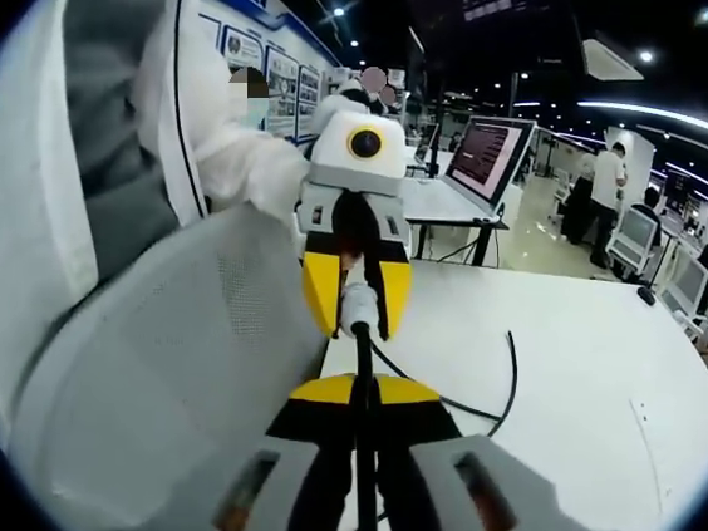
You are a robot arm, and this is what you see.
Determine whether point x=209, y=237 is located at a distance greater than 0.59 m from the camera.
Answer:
No.
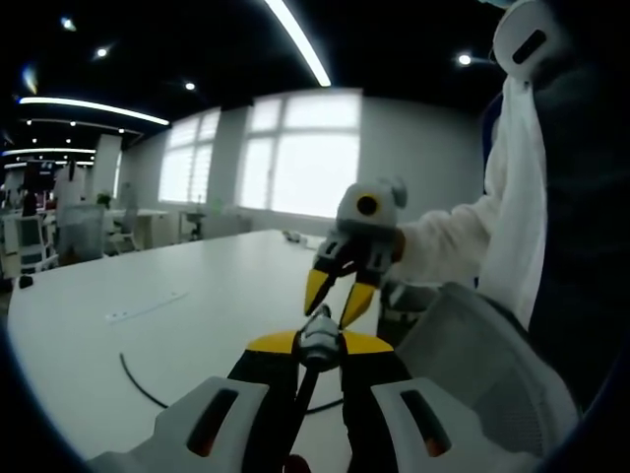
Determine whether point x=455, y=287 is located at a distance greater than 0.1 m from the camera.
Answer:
Yes.
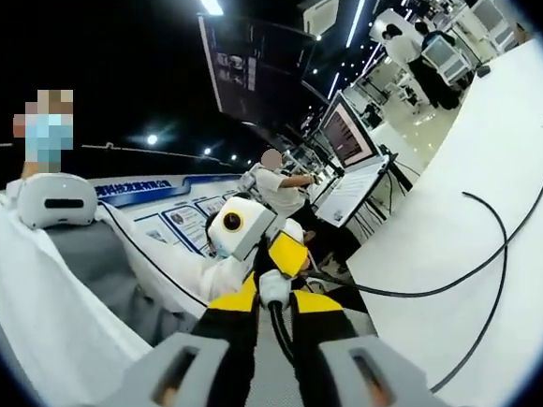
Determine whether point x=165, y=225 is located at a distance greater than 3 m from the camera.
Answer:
No.
